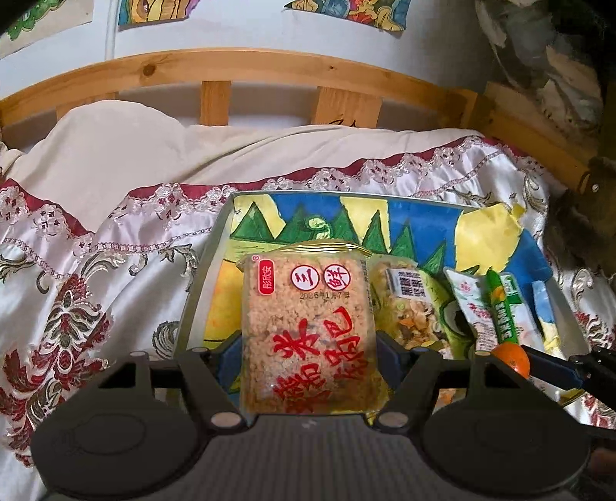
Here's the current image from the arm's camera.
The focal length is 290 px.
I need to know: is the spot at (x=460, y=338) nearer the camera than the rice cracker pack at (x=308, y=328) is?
no
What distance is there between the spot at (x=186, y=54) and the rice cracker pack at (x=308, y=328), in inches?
17 inches
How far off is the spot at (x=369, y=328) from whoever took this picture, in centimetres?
15 centimetres
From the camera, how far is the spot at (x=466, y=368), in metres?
0.08 metres
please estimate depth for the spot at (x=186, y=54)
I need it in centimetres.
30 centimetres
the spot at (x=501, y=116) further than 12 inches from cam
yes
